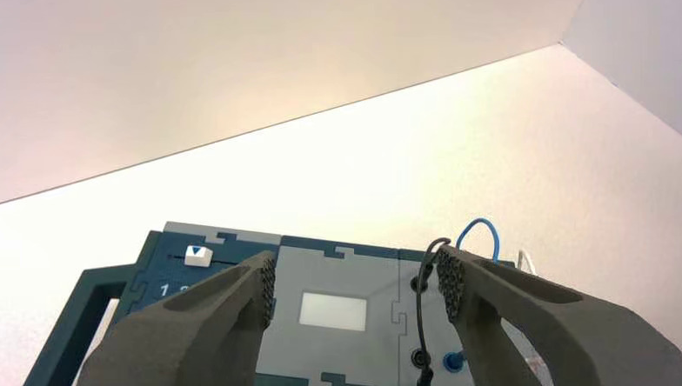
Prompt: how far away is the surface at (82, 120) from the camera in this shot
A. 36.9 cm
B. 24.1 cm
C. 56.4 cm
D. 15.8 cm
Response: A

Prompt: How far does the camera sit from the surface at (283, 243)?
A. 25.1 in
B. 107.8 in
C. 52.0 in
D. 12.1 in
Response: D

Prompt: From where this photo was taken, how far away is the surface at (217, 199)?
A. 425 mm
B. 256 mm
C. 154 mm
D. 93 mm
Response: A

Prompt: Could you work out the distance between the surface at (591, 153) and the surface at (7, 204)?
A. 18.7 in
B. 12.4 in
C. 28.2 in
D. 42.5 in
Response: C

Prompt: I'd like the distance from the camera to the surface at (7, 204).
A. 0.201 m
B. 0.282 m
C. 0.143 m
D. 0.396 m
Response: D

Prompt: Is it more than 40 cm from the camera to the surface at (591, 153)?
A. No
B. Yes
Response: B

